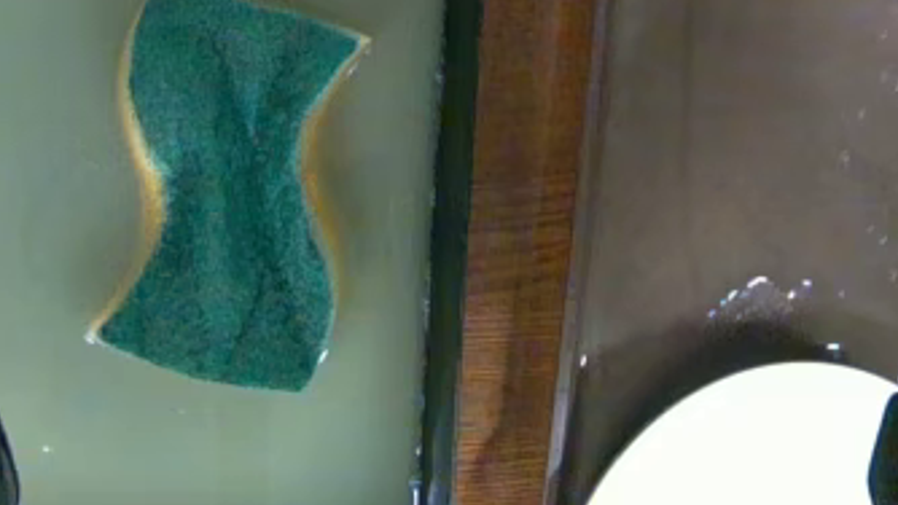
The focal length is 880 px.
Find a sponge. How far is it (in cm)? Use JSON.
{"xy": [216, 312], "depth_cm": 26.5}
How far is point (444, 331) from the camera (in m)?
0.296
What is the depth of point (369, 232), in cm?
29.6
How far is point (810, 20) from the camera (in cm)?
33.4
